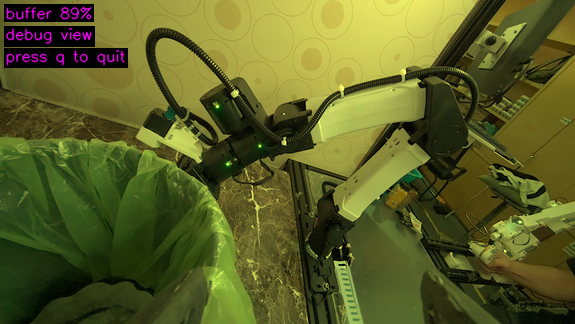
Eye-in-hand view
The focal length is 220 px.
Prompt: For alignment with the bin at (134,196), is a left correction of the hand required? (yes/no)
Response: yes

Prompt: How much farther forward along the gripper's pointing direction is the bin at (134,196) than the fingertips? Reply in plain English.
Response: In the gripper's forward direction, the gap from the tips to the bin at (134,196) measures 116 mm.

